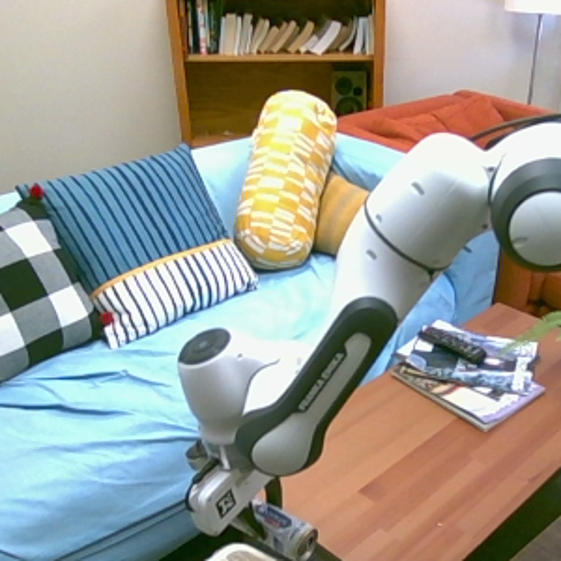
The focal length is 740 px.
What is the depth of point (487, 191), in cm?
73.3
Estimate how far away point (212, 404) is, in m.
0.89
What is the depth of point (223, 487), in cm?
96.2
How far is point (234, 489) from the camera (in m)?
0.99
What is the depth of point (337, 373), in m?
0.79
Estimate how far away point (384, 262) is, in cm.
75.7
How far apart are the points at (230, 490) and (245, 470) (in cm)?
3.3
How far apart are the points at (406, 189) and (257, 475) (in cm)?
46.2
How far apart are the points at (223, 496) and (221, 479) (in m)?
0.03
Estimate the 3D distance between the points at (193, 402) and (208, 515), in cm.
15.6
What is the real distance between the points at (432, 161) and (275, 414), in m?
0.31
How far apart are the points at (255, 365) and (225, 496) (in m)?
0.20
